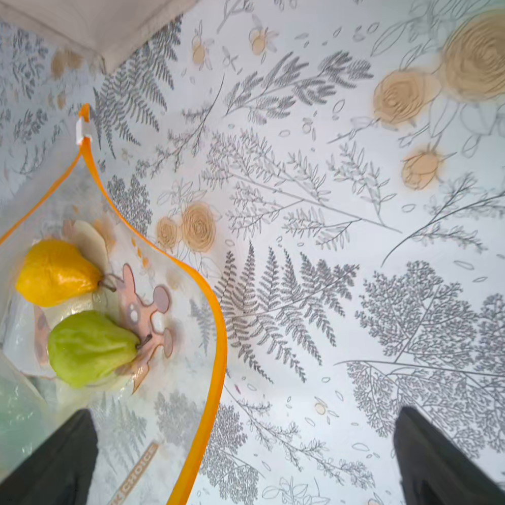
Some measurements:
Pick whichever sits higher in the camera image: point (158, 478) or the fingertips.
The fingertips
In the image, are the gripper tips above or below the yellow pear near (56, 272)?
Below
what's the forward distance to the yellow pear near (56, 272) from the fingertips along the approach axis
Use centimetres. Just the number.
23.6
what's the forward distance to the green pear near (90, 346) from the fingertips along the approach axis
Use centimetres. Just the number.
18.3
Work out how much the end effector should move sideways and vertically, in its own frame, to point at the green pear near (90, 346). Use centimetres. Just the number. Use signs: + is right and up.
-14.6, -15.0
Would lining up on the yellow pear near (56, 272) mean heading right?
Nope
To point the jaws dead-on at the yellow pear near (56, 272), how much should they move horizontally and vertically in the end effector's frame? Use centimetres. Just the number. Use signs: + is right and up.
-19.4, -10.6
